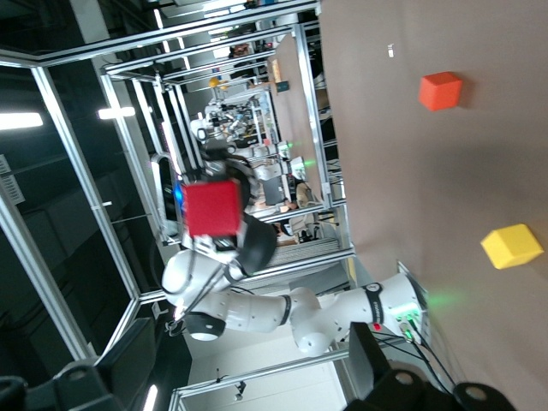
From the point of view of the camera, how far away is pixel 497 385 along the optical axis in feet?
2.281

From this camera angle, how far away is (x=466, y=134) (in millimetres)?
610

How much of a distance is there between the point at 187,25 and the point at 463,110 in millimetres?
1151

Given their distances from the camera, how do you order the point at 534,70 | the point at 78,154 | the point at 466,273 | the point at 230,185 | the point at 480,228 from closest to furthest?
the point at 230,185 < the point at 534,70 < the point at 480,228 < the point at 466,273 < the point at 78,154

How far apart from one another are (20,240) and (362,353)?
1226mm

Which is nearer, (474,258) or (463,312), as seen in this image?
(474,258)

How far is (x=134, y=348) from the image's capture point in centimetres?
12.8

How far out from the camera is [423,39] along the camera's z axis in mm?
674

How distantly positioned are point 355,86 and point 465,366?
90.1 centimetres

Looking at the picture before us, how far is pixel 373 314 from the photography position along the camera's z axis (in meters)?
1.002

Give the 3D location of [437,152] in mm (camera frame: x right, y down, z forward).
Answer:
(354, -119, 726)

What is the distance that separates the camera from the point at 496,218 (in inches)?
22.85

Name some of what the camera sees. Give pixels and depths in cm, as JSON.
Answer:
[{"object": "yellow cube", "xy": [512, 246], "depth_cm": 50.0}]

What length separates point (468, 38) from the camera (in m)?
0.545

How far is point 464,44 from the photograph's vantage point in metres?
0.557

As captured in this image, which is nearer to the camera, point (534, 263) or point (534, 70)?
point (534, 70)

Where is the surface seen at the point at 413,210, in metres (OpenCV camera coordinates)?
(0.380, 0.009, 0.917)

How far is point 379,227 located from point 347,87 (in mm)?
542
